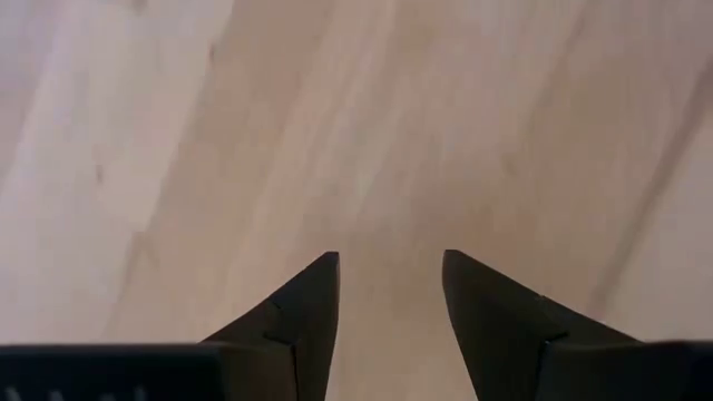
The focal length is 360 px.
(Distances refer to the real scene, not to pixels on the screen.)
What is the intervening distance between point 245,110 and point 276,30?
0.04 m

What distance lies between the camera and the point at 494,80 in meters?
0.15

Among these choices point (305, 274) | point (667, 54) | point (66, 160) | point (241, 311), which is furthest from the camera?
point (66, 160)

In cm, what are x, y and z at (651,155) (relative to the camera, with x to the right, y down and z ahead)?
(11.1, -1.8, 13.5)

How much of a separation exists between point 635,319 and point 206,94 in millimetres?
208

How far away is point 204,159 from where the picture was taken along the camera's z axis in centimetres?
17.5

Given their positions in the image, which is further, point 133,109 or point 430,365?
point 133,109

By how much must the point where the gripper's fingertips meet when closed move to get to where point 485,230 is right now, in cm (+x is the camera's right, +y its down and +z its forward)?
(4.2, -0.8, 3.9)

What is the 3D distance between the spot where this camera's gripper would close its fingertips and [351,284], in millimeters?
55

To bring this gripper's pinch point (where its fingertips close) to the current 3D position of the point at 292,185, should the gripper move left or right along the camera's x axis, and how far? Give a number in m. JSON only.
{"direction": "left", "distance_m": 0.041}

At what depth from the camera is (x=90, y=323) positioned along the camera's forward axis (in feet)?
0.62

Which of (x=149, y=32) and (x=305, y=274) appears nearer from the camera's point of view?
(x=305, y=274)

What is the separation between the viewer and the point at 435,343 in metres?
0.15

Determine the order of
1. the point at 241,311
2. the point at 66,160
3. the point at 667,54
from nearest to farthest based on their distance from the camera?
the point at 667,54 < the point at 241,311 < the point at 66,160

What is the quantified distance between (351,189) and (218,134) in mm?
71

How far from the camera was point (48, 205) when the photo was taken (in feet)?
0.64

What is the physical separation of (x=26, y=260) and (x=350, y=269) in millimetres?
186

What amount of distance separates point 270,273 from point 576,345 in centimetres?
13.9

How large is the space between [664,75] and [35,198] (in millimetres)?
304

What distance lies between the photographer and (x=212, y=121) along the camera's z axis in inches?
6.85

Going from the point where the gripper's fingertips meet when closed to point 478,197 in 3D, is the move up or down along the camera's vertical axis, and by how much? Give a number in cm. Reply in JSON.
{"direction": "up", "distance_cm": 2.2}

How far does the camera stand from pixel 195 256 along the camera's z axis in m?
0.18

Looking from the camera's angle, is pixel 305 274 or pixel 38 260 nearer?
pixel 305 274

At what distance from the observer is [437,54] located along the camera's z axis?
15.1 cm

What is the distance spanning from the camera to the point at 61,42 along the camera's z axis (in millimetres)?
192

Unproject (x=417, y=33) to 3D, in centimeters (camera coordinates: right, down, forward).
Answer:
(2.5, -7.2, 15.3)

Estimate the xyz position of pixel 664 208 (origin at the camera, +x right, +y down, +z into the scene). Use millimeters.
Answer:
(115, 2, 135)
